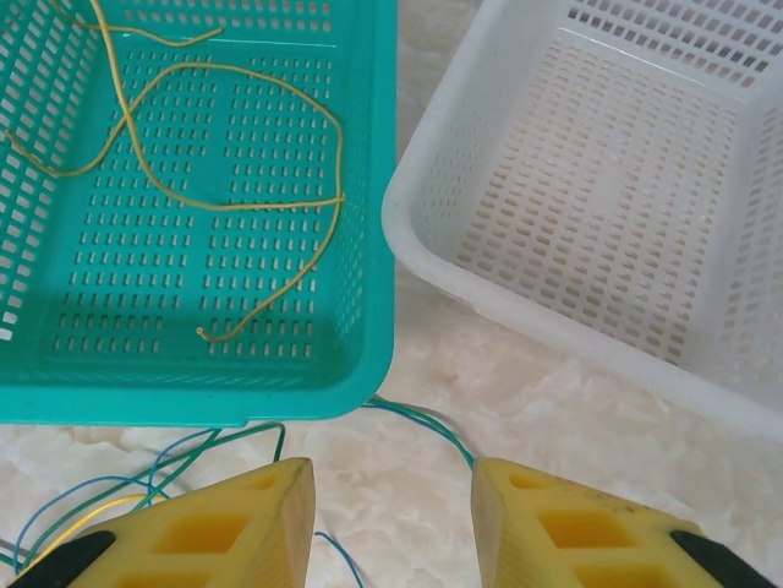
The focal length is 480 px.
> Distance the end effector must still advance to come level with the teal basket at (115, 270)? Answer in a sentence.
In the pointing direction, the distance still to close between the jaws and the teal basket at (115, 270) is 23.5 centimeters.
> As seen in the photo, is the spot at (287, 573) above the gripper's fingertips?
No.
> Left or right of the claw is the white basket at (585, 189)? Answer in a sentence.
Measured against the claw, the white basket at (585, 189) lies right.
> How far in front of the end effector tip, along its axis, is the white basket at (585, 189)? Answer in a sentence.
Looking down the gripper's axis, the fingertips are behind the white basket at (585, 189) by 29.9 centimeters.
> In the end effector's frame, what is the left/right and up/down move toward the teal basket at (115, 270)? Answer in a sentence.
The alignment correction needed for the teal basket at (115, 270) in the end effector's frame is 18.8 centimeters to the left and 5.2 centimeters down.
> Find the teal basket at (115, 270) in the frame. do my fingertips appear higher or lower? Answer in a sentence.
In the frame, the fingertips appear lower than the teal basket at (115, 270).
